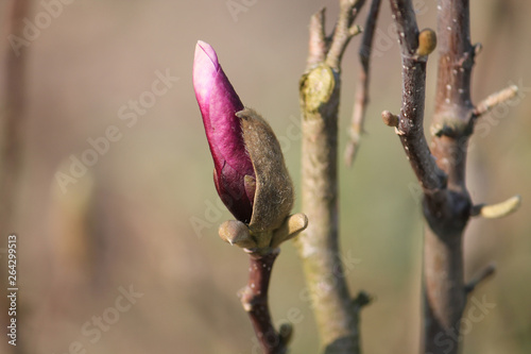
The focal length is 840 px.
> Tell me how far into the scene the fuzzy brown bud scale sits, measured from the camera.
about 17.8 centimeters
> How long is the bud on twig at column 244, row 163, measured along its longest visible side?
about 4.7 centimeters
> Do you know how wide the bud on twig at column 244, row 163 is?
about 1.5 centimeters
